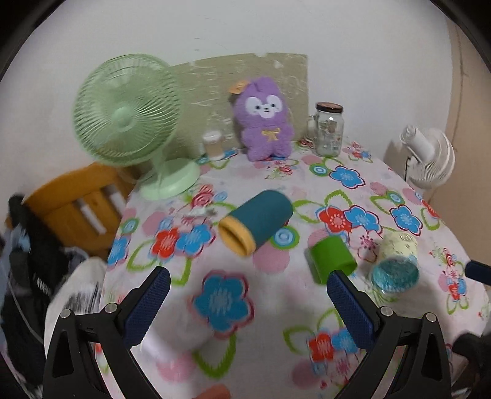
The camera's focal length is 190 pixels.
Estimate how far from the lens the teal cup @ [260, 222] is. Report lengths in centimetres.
25.7

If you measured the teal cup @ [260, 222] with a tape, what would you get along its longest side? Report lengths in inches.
4.7

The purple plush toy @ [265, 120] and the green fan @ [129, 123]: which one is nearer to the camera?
green fan

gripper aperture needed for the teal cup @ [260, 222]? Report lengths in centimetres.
6.3

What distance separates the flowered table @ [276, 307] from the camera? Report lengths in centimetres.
21.4

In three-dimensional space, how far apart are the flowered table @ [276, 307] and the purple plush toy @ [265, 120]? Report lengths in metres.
0.395

